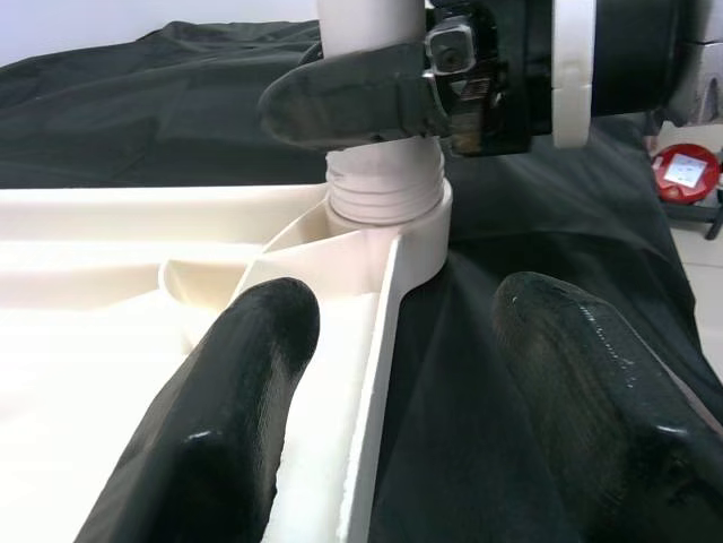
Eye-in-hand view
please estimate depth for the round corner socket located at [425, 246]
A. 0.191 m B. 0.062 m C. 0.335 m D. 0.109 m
A.
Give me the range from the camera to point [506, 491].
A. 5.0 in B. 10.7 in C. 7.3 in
A.
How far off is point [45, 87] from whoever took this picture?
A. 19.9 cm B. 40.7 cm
B.
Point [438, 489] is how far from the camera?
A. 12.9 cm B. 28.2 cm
A.
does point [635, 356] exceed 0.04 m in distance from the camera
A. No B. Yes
B.
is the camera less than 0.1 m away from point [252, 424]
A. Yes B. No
A.
